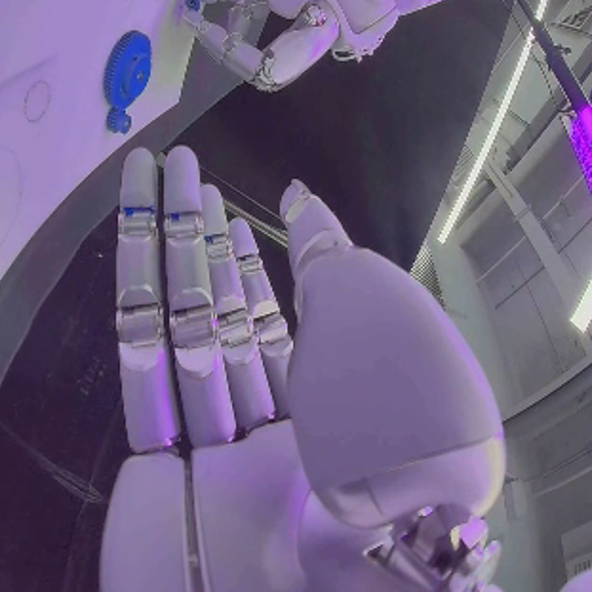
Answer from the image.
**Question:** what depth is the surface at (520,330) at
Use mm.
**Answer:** Around 1876 millimeters.

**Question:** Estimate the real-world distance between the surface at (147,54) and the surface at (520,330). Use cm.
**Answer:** It's about 289.4 centimeters.

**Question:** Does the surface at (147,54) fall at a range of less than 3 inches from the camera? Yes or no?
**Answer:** No.

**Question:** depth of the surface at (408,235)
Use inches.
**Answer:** 41.7 inches.

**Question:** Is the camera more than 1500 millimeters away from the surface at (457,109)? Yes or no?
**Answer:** No.

